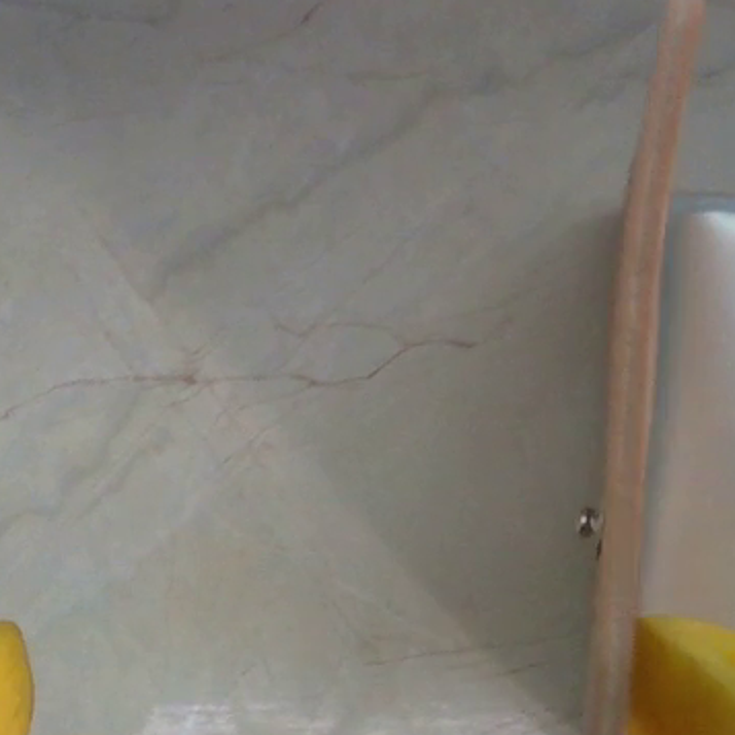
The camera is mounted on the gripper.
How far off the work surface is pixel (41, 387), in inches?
0.0 inches
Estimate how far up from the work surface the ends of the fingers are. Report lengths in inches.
2.1 inches
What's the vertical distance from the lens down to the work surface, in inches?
5.8 inches
